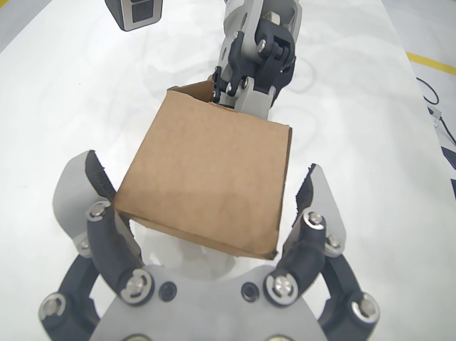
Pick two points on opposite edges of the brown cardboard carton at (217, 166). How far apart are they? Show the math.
True size ≈ 8.4 cm
Edge pixels: (142, 141), (283, 189)
Size in the image = √((283 − 142)² + (189 − 141)²) = 149 px
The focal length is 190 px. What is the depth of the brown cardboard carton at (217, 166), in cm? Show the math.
Depth = focal length × true size ÷ size in the image = 190 × 8.4 ÷ 149 = 10.7 cm
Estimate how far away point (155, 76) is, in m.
0.231
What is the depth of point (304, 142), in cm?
21.5
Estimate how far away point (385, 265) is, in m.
0.167
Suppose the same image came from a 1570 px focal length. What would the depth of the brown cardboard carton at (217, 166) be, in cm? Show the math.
Depth = focal length × true size ÷ size in the image = 1570 × 8.4 ÷ 149 = 88.5 cm
